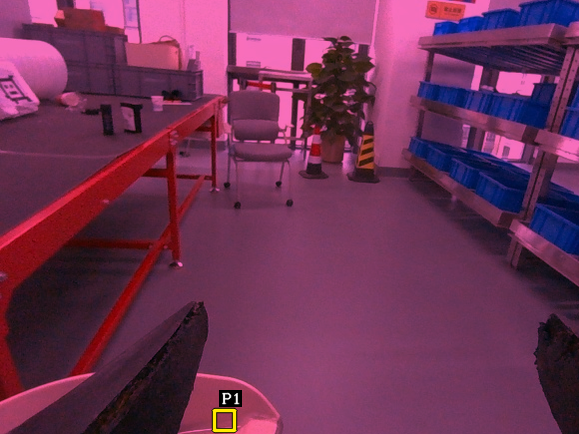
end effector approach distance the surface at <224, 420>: 3.2 inches
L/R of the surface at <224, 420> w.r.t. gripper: left
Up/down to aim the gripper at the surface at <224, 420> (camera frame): down
